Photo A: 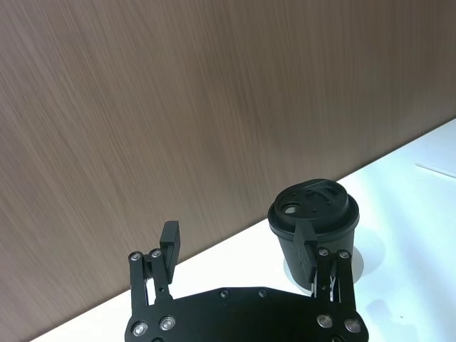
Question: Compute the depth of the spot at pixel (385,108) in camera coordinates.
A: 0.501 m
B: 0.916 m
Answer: A

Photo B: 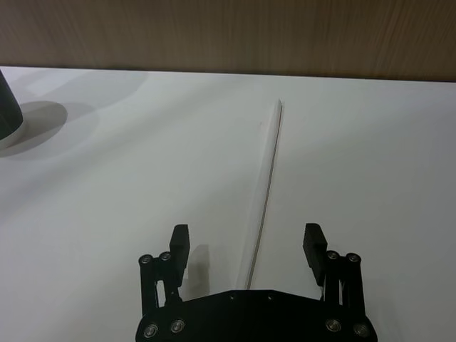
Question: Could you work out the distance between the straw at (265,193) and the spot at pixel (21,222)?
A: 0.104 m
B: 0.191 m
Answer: B

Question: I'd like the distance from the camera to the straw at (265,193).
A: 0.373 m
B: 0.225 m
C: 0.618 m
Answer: B

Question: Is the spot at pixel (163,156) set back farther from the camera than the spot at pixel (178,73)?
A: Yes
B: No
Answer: B

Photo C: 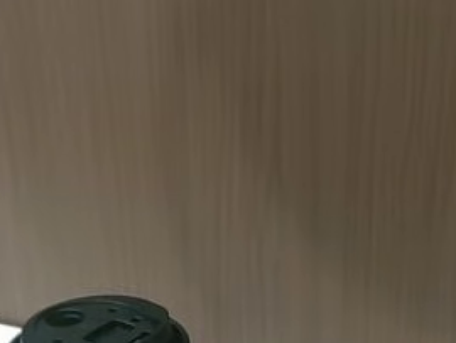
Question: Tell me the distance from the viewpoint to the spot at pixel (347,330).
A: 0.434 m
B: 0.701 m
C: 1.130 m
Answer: A

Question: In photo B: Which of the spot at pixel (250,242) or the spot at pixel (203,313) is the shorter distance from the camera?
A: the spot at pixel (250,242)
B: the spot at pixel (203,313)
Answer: B

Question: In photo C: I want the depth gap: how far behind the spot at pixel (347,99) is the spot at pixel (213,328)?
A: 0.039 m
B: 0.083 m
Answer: B

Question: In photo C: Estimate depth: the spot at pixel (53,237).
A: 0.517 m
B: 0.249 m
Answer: A

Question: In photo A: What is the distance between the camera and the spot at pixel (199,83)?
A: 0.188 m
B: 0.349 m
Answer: B

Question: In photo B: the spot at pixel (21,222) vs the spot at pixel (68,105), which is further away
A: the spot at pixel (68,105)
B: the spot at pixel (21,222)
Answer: A

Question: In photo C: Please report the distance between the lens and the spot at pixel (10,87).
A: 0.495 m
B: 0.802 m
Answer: A

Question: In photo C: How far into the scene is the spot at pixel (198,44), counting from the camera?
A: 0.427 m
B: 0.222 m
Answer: A

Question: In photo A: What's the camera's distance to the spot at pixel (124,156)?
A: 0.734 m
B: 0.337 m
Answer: B

